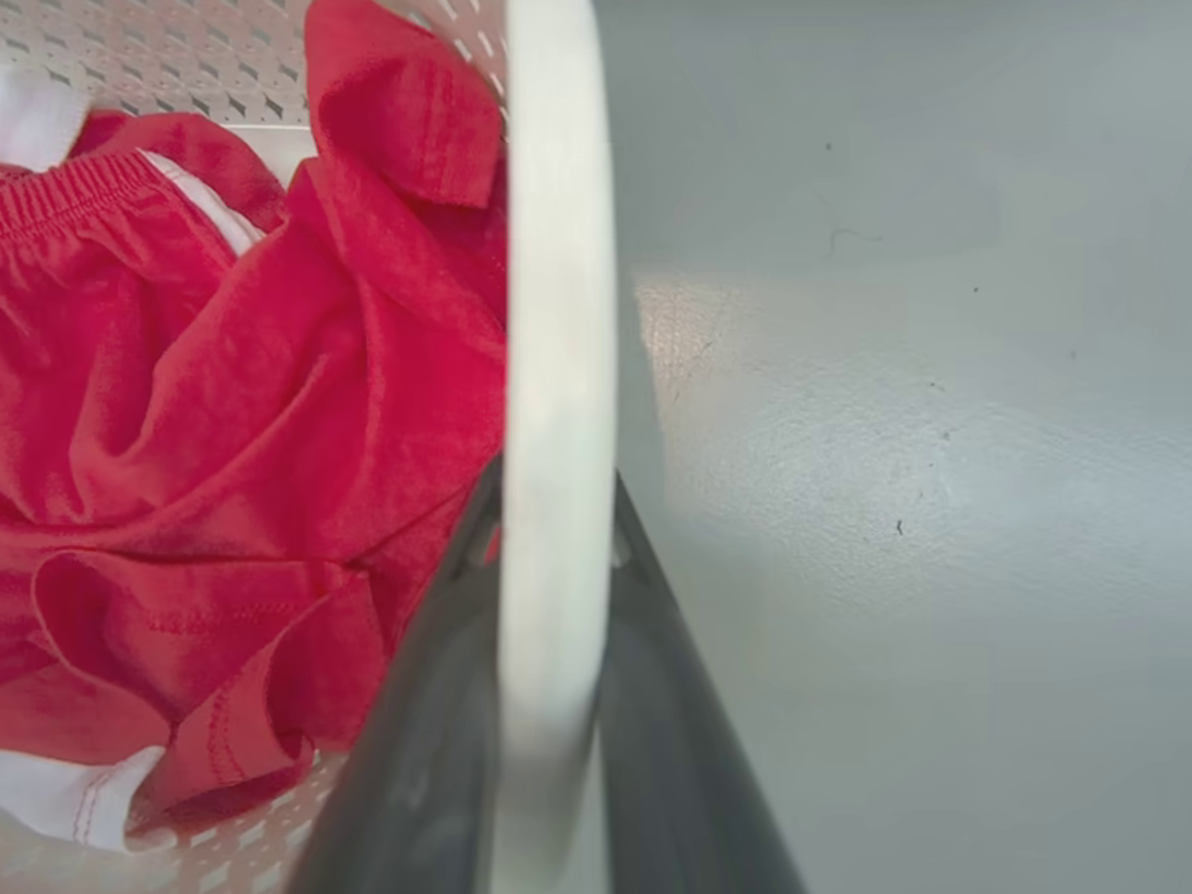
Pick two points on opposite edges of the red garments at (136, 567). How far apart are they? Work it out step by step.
Real size ~ 20.4 cm
Edge pixels: (87, 111), (165, 828)
Size in pixels = sqrt((165 - 87)**2 + (828 - 111)**2) = 721 px
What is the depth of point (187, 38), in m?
0.200
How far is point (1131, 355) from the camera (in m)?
0.218
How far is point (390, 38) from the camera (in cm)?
16.3
